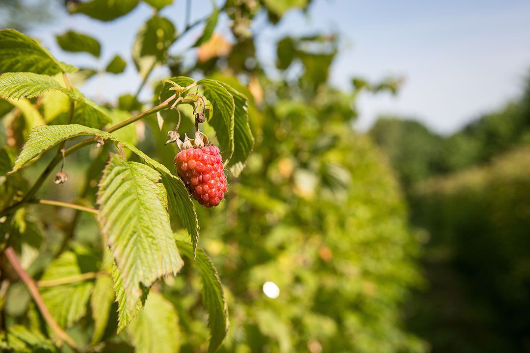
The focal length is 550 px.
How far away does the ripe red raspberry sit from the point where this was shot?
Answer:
Roughly 198 millimetres.
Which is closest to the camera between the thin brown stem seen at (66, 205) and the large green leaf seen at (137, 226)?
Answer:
The large green leaf.
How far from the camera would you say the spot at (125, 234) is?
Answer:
Roughly 170 millimetres.
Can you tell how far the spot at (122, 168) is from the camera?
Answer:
Roughly 178 millimetres.
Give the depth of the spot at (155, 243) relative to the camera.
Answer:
Roughly 173 millimetres.
